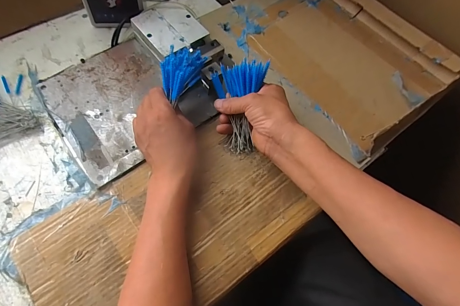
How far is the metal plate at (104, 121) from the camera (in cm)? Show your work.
Endpoints: (88, 58), (139, 163)
Physical size ≈ 19.5 cm
Size in the image = √((139 - 88)² + (163 - 58)²) = 117 px
Focal length ≈ 270 px
Depth = focal length · physical size / size in the image = 270 · 19.5 / 117 = 45.0 cm
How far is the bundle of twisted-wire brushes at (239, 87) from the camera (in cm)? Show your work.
Endpoints: (245, 57), (229, 149)
Physical size ≈ 14.2 cm
Size in the image = √((245 - 229)² + (149 - 57)²) = 93 px
Depth = focal length · physical size / size in the image = 270 · 14.2 / 93 = 41.2 cm
